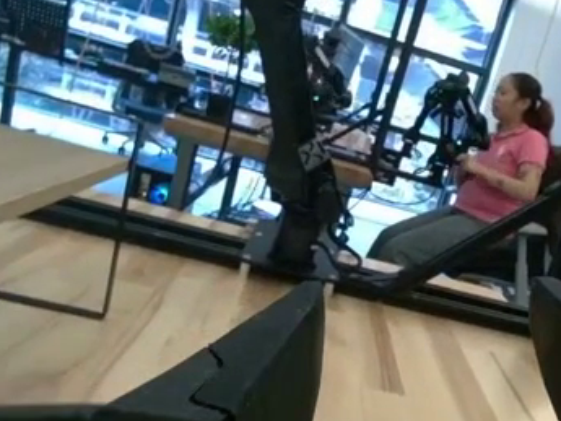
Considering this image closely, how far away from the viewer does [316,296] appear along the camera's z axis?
0.097m

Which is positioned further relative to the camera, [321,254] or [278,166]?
[321,254]

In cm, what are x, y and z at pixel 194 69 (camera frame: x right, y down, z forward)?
(-57.4, -97.9, 380.6)

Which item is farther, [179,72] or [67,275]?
[179,72]

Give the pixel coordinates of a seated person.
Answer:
(478,182)

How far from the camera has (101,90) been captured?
4.151m

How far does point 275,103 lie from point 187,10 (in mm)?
3738

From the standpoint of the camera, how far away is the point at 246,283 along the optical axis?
65.2cm

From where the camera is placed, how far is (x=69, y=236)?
67.3 cm

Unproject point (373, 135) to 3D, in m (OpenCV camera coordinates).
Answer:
(0.380, -0.305, 2.118)

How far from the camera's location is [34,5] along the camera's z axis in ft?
13.125

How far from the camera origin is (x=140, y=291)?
573 millimetres

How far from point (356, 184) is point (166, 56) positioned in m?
2.379

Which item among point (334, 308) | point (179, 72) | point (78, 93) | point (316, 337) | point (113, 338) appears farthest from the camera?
point (78, 93)

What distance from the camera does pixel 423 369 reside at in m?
0.534

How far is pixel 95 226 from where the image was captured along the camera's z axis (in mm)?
701

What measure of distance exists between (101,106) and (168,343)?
3976 mm

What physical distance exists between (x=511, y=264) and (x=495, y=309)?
1548mm
